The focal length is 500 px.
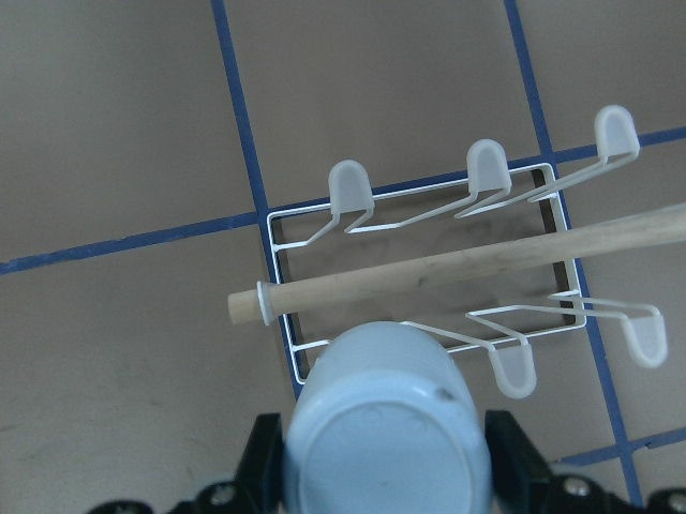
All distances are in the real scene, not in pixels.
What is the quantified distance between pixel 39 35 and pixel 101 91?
0.068m

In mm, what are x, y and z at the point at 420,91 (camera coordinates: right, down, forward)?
(61, -134, 404)

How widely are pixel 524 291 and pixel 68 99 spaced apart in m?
0.391

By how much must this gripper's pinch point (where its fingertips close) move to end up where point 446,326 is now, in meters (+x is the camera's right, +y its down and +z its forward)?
(0.068, -0.003, 0.231)

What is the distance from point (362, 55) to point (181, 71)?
0.145 metres

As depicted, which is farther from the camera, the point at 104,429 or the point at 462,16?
the point at 462,16

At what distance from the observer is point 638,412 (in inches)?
15.53

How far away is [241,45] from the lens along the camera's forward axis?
400 millimetres

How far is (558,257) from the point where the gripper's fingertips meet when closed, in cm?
11.8

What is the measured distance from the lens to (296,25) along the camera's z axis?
0.404 m

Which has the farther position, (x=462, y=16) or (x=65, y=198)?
(x=462, y=16)

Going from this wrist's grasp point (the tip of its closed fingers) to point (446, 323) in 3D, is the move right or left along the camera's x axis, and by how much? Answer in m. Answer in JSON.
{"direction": "right", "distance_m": 0.068}

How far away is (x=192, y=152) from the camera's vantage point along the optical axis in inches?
15.42

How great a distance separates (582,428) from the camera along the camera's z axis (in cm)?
39.1

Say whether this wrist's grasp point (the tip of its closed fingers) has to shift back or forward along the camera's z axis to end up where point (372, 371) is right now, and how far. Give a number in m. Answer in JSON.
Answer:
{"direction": "back", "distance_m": 0.019}

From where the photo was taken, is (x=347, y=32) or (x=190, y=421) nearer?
(x=190, y=421)

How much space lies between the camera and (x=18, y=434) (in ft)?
1.211

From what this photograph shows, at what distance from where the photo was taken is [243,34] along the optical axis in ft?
1.315

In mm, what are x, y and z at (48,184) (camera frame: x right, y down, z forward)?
(-229, -56, 384)

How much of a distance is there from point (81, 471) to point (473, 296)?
32.5 centimetres

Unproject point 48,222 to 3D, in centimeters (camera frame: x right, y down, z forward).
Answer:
(-22.8, -2.7, 38.2)

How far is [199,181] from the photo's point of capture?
15.37 inches

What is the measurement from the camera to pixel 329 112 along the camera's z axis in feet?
1.311

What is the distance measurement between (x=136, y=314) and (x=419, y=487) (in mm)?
303
